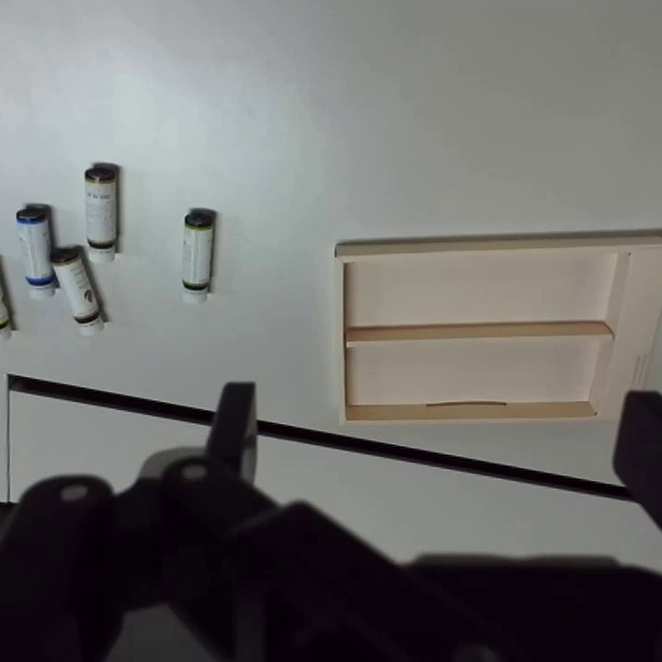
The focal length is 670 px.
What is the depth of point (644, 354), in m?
0.626
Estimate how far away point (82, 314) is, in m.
0.604
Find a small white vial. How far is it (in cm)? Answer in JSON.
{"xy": [67, 256], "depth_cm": 58.3}
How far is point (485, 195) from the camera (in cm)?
56.9
